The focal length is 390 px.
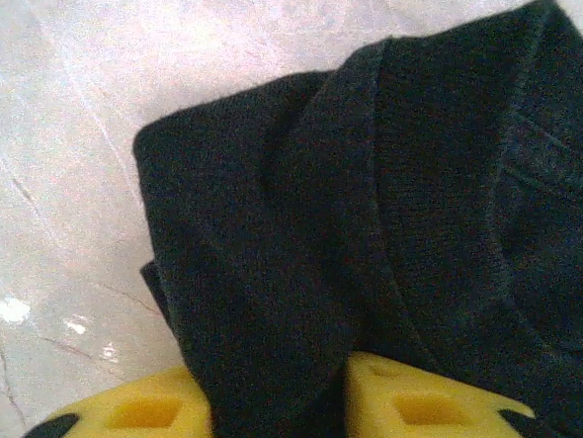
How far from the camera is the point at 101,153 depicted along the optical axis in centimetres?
7.2

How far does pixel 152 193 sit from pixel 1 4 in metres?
0.039

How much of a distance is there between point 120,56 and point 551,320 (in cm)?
11.1

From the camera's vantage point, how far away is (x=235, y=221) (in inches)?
2.91

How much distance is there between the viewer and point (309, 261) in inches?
3.08

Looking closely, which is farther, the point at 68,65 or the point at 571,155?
the point at 571,155

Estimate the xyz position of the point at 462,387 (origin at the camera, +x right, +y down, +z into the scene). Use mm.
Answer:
(32, 31, 71)

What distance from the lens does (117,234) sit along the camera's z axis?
2.96 inches

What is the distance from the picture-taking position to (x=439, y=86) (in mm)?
73

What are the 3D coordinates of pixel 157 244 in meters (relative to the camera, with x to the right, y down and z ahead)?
(-0.026, 0.005, 0.073)

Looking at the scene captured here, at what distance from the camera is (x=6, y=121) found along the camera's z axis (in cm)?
6.8

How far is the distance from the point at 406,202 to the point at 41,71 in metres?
0.070

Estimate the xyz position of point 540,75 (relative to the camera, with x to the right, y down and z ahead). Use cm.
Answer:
(5.4, -3.1, 8.4)

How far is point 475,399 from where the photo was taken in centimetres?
6.6

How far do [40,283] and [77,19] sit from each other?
50 mm

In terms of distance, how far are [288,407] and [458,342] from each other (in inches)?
1.51

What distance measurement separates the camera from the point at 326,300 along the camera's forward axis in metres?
0.078

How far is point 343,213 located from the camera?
0.246ft

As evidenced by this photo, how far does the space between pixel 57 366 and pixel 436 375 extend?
0.077 meters
